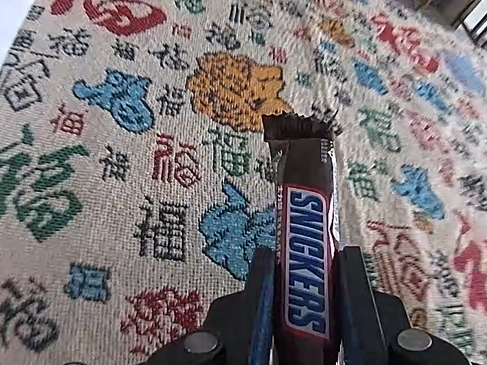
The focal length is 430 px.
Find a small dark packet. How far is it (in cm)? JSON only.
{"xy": [301, 142], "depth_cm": 14.5}
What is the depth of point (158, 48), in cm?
32.0
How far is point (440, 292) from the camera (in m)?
0.310
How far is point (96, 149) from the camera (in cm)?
23.8
